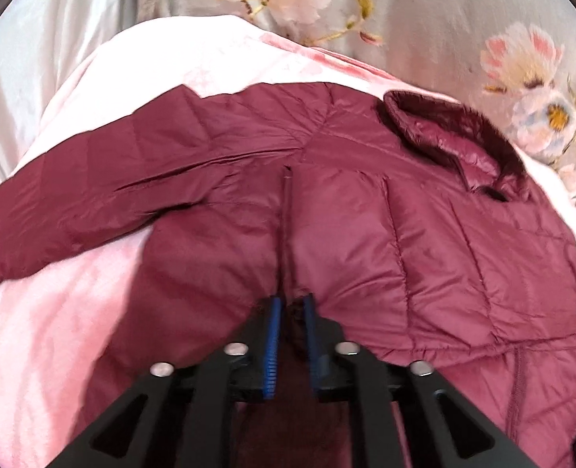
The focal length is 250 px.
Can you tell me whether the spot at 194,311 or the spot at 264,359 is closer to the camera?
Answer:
Closer: the spot at 264,359
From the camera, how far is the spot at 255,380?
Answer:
Depth: 2.6 inches.
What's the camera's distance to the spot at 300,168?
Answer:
Depth: 6.3 inches.
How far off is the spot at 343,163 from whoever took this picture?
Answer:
The depth is 7.5 inches.
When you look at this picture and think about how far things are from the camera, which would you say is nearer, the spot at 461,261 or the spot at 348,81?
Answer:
The spot at 461,261, by the look of it.
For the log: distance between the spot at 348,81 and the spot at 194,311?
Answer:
Around 15.2 inches.
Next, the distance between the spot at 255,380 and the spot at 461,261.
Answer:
The distance is about 5.8 inches.
